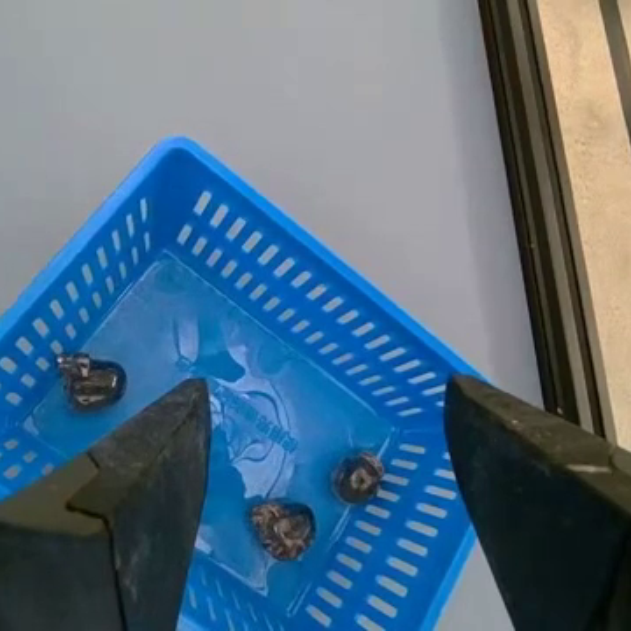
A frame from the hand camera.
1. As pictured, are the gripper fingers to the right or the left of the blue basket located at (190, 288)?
Right.
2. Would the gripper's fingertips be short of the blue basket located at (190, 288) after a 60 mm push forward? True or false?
True.
